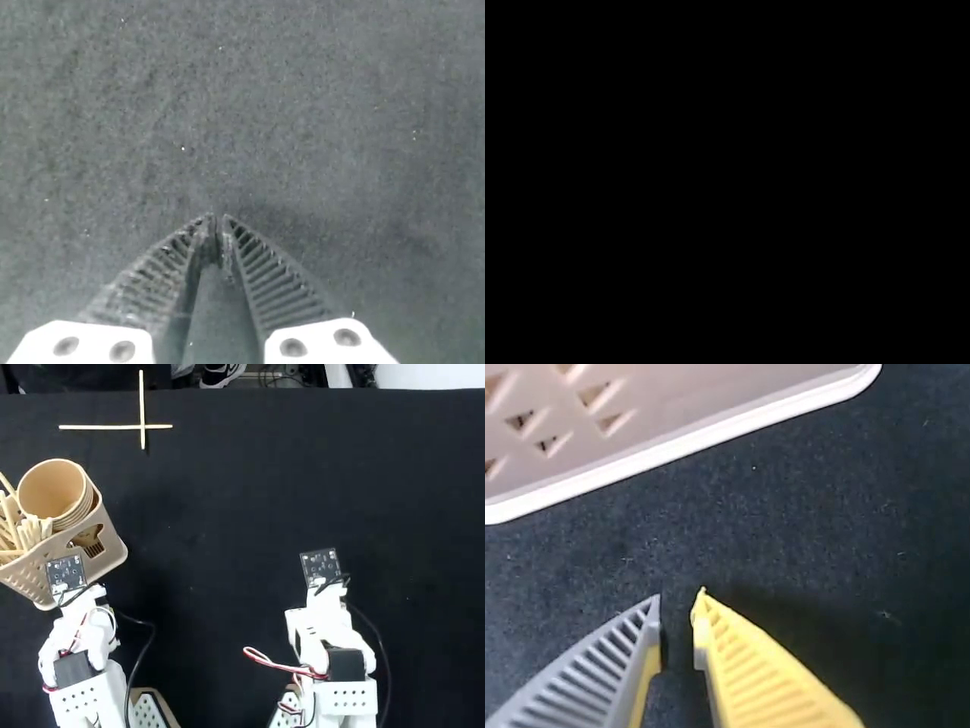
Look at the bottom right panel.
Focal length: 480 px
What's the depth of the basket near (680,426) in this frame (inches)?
5.4 inches
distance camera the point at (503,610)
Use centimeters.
13.8 centimeters
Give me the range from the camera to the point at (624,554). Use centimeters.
14.1 centimeters
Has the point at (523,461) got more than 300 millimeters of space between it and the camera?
no
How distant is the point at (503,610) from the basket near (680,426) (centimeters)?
7.6 centimeters
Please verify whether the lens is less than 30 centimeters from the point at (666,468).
yes
